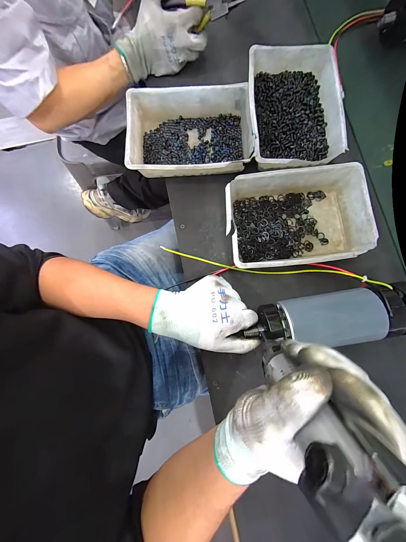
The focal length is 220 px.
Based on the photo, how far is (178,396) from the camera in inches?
17.75

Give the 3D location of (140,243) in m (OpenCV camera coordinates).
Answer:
(-0.166, -0.071, 0.578)

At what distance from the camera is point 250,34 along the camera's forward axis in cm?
44.3

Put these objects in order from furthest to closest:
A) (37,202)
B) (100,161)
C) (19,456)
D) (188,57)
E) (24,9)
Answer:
(37,202) → (100,161) → (188,57) → (24,9) → (19,456)

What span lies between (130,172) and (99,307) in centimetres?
64.2

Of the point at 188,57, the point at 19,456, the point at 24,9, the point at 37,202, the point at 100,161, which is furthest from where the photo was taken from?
the point at 37,202

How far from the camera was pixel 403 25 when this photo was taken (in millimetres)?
405

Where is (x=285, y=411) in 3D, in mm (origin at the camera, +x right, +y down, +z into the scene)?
(47, 80, 125)

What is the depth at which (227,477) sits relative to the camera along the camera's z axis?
0.19 m

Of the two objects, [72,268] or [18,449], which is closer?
[18,449]

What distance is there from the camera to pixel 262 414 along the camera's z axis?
138 mm

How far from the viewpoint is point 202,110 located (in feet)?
1.29

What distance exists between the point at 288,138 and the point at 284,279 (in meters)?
0.24

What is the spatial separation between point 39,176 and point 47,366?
147.1 cm

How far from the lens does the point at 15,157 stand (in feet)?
4.23

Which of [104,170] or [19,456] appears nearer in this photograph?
[19,456]

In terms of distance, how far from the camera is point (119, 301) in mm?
310

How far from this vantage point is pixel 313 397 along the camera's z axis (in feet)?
0.40

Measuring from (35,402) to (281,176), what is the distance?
413 millimetres

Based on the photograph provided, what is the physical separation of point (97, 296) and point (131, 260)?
228mm

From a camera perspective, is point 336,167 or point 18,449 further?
point 336,167

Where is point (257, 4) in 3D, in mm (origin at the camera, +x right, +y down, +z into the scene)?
(101, -487, 400)

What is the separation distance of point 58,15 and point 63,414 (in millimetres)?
612
